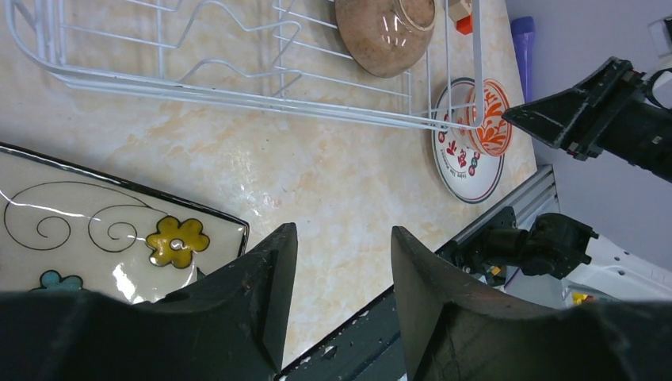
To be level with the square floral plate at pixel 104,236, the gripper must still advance 0.06 m.
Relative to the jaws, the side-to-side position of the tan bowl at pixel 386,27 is 0.05 m right.
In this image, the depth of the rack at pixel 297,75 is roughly 0.38 m.
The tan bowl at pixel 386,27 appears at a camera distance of 0.36 m.
